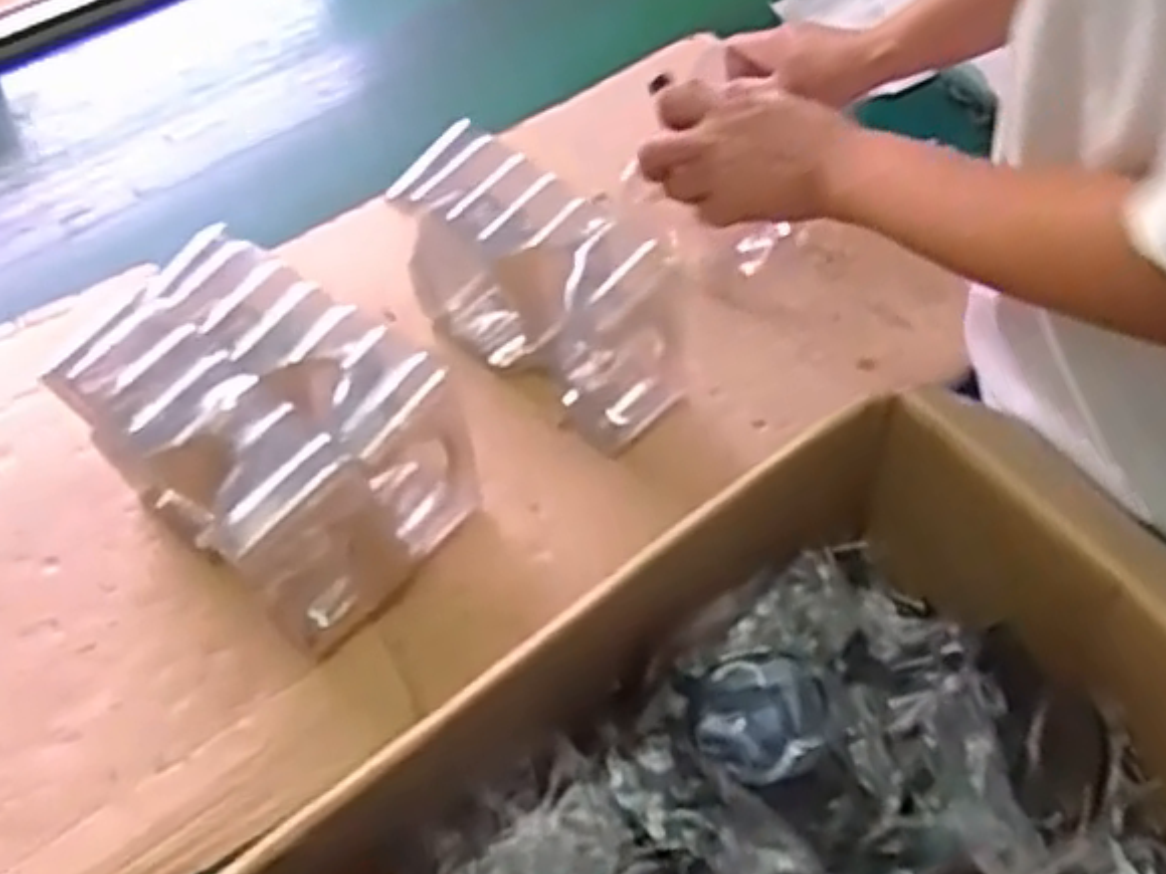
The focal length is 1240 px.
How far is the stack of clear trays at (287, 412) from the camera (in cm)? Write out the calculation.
Opposite edges: (137, 292), (426, 559)
Physical size: about 21.3 cm
Size in pixels = sqrt((426 - 137)^2 + (559 - 292)^2) = 393 px
Distance from the camera = focal length * physical size / size in pixels = 1240 * 21.3 / 393 = 67.2 cm
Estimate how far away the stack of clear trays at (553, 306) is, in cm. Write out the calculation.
Opposite edges: (389, 189), (682, 399)
Physical size: about 22.1 cm
Size in pixels = sqrt((682 - 389)^2 + (399 - 189)^2) = 360 px
Distance from the camera = focal length * physical size / size in pixels = 1240 * 22.1 / 360 = 76.1 cm
